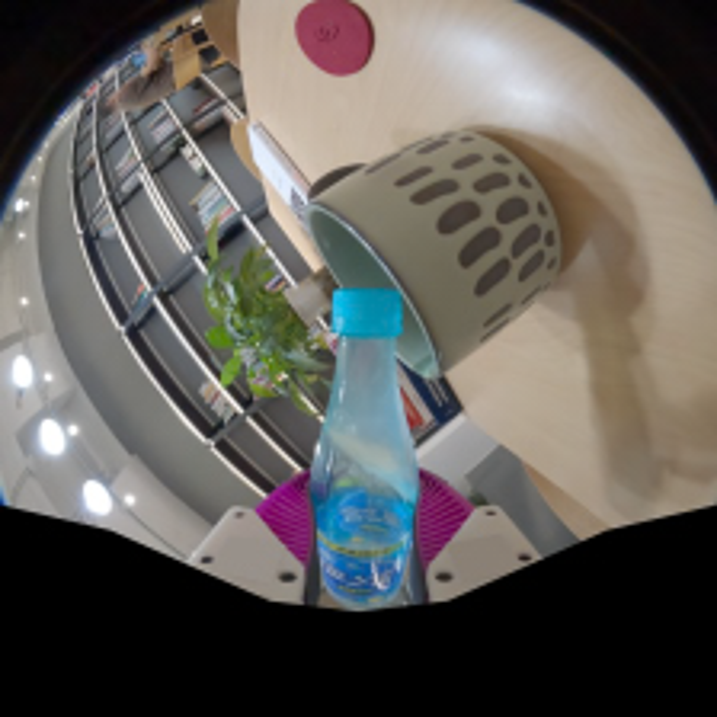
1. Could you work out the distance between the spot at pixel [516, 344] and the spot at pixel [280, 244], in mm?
2014 millimetres
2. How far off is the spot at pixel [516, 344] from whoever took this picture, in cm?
20.8 centimetres
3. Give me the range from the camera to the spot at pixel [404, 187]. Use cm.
8.5 centimetres
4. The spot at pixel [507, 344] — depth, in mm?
221 millimetres
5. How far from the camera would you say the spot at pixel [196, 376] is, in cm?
194.5 centimetres
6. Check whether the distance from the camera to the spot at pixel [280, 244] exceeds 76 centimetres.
yes
